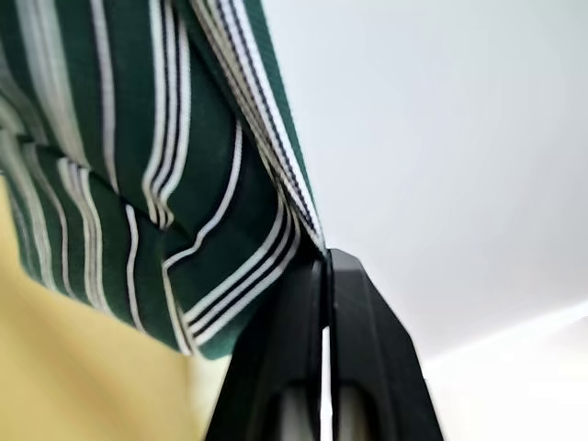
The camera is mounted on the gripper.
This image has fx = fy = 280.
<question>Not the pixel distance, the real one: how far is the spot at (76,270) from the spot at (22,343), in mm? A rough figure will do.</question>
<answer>285 millimetres</answer>
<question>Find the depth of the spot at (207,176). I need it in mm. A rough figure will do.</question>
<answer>95 millimetres</answer>
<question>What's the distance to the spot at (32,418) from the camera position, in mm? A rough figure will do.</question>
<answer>279 millimetres</answer>
